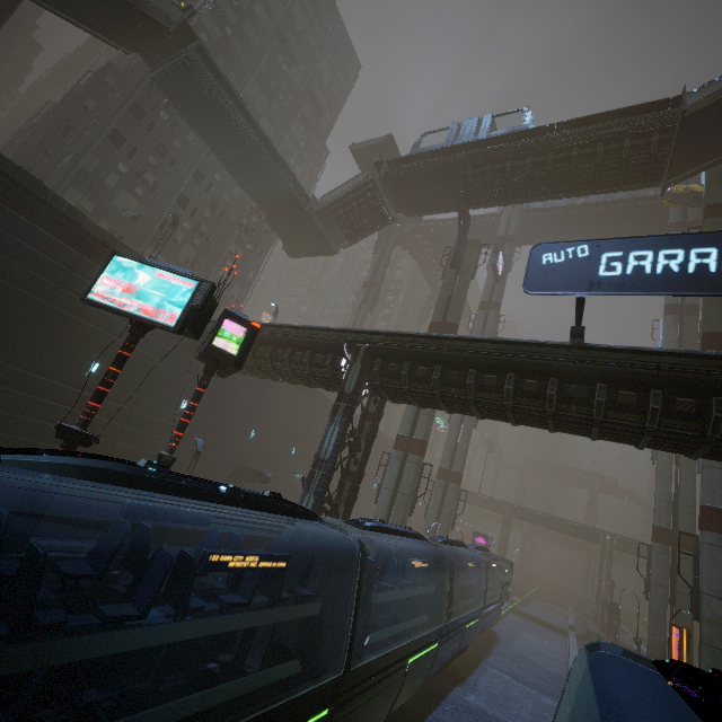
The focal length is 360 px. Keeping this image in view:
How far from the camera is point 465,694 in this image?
1697cm

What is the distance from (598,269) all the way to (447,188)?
2078 cm

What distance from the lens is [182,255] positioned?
33.8m

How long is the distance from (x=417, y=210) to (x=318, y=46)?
105ft

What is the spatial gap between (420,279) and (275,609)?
248ft

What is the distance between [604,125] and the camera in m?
21.2

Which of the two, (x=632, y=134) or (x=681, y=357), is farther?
(x=632, y=134)

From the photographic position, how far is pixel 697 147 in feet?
69.5

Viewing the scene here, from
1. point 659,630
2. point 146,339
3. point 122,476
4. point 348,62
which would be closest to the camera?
point 122,476

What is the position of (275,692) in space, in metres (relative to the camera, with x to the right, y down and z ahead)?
(-1.70, 6.60, 7.19)

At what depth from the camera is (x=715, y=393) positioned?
32.8 ft

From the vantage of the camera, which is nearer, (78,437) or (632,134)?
(78,437)

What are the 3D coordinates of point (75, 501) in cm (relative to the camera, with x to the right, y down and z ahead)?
(-1494, 734, 1886)

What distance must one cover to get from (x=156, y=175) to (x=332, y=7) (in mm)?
36795

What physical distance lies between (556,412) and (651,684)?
25.7 ft

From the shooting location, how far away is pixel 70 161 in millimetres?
25719

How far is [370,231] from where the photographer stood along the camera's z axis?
1268 inches

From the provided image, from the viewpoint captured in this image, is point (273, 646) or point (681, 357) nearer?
point (273, 646)

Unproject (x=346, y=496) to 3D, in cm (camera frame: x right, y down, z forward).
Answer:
(-65, 628, 1669)

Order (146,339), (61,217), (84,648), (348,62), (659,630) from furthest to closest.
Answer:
(348,62) → (659,630) → (146,339) → (61,217) → (84,648)

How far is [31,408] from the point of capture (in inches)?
662

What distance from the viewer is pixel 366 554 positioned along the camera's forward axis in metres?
9.14

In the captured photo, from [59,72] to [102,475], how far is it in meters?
82.0
